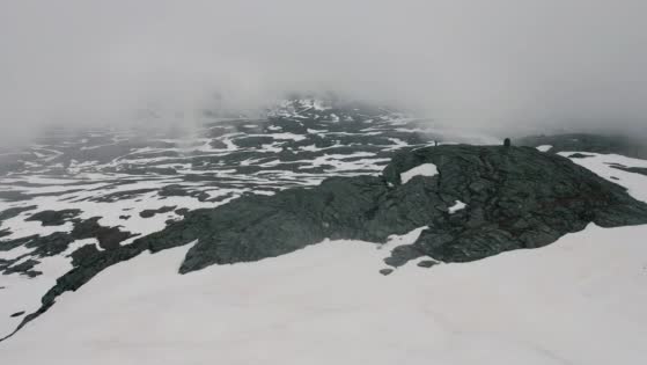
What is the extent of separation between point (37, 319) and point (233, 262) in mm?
12334

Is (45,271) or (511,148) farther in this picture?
(45,271)

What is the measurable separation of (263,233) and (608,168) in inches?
1645

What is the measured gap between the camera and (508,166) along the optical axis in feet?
118

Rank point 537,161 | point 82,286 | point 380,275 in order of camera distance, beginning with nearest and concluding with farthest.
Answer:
point 380,275 < point 82,286 < point 537,161

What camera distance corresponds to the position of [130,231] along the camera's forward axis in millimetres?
80539

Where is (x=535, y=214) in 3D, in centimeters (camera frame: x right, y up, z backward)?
(1625, -248, -2893)

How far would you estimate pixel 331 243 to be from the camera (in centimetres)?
3005

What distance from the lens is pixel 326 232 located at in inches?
1240

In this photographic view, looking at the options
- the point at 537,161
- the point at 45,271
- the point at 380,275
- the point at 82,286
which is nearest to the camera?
the point at 380,275

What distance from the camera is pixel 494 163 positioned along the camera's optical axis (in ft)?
120

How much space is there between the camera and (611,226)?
27.5m

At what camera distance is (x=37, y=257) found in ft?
242

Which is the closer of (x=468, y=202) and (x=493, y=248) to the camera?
(x=493, y=248)

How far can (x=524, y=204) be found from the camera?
30.5 metres

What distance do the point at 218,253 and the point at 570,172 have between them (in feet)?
105

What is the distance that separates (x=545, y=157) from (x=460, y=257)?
1931 centimetres

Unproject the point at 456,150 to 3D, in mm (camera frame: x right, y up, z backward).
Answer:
(13792, 3359, -39148)

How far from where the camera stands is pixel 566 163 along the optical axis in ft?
120

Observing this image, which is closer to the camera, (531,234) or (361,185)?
(531,234)

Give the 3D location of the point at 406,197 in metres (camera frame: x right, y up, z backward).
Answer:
(7.31, -1.31, -33.27)

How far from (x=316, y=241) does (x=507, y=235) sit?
14150mm

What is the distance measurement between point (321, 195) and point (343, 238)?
6667 millimetres
